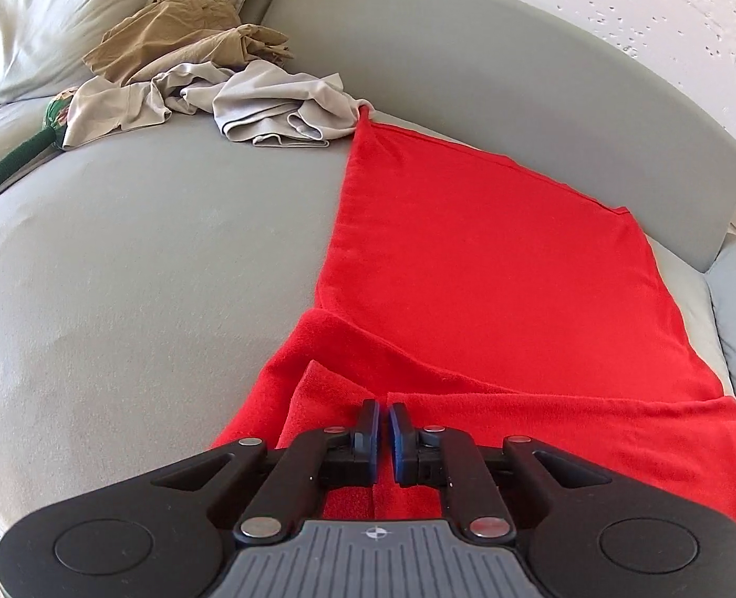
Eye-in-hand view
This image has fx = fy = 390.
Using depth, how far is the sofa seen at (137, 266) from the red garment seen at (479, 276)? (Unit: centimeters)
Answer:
23.1 cm
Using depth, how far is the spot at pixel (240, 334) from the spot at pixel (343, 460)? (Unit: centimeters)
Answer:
11.0 cm
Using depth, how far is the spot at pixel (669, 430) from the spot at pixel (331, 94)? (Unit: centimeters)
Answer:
42.8 cm
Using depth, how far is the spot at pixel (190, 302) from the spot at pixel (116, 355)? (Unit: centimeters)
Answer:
5.0 cm
